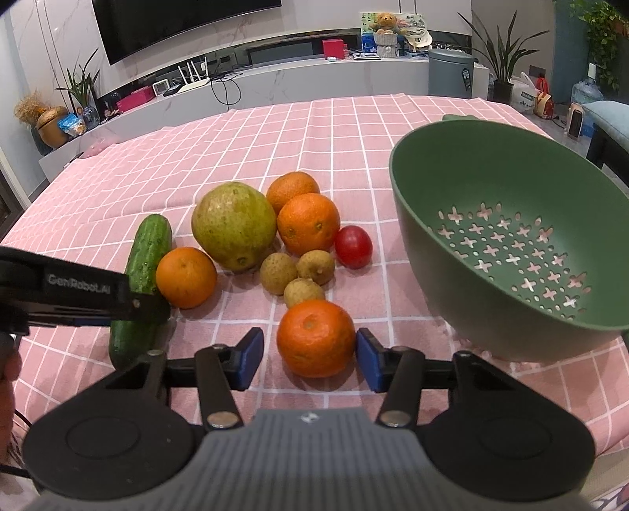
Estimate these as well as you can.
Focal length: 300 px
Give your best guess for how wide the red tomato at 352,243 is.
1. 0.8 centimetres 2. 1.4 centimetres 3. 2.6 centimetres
3.

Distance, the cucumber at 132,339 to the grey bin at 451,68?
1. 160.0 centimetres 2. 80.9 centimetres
1.

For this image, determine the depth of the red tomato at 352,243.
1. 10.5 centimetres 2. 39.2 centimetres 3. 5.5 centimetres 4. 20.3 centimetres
4.

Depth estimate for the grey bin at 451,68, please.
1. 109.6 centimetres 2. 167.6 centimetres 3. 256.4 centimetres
1.

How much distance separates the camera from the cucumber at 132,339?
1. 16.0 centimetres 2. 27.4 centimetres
1.

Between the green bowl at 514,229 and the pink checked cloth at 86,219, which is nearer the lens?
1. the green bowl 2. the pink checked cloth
1.

